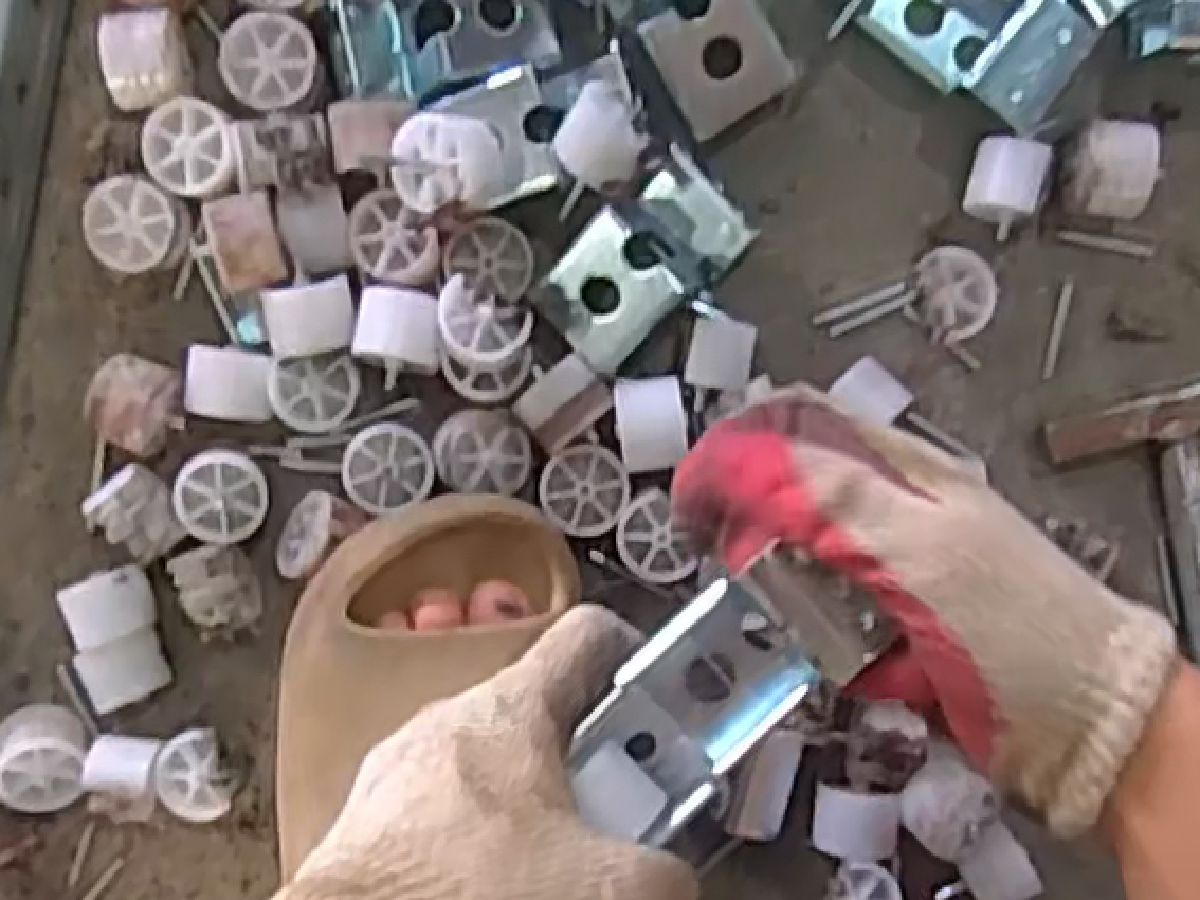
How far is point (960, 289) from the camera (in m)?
0.53
